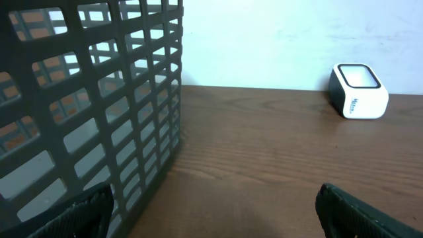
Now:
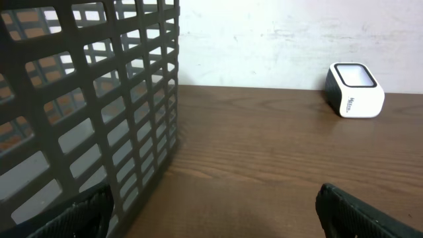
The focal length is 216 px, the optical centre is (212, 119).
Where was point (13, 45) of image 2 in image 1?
[20, 45]
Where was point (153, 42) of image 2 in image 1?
[157, 43]
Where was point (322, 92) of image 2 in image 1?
[326, 93]
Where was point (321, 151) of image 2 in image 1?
[324, 152]
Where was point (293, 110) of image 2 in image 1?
[296, 111]
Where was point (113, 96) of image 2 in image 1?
[117, 96]
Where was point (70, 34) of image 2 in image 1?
[75, 35]
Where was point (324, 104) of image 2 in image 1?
[327, 104]
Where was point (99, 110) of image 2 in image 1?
[103, 110]
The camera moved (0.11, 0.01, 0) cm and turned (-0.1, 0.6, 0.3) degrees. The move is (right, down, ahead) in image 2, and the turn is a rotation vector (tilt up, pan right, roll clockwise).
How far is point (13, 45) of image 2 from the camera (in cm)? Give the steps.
Same point in image 1: (20, 45)
Lens distortion: small
Without the rotation = (20, 45) rotated by (0.1, -0.6, -0.3) degrees = (15, 45)
Parallax in x = 15 - 13 = 2 px, too small to triangulate
Depth by eye ≈ 9.5 cm
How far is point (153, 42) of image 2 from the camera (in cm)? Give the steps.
Same point in image 1: (157, 43)
Lens distortion: small
Without the rotation = (157, 43) rotated by (0.1, -0.6, -0.3) degrees = (154, 43)
Parallax in x = 154 - 153 = 1 px, too small to triangulate
Depth by eye ≈ 20.5 cm
